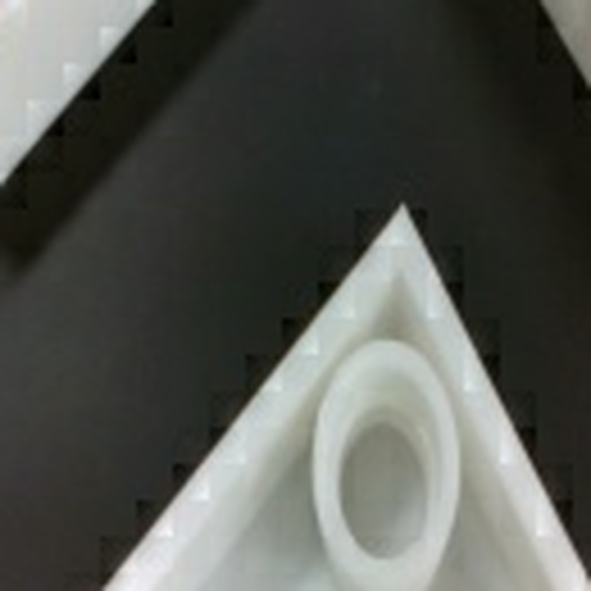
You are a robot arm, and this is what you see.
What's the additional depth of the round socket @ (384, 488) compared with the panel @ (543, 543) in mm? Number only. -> 36
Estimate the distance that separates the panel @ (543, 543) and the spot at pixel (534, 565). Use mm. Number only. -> 8
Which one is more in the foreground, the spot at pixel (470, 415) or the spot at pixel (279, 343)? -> spot at pixel (470, 415)
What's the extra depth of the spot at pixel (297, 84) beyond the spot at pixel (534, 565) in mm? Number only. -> 55
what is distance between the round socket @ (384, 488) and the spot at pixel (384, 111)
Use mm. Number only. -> 61
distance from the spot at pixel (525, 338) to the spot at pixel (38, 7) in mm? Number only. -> 133
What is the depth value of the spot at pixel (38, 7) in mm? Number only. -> 188
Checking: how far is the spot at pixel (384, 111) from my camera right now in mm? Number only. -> 205
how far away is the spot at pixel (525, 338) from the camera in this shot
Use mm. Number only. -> 187
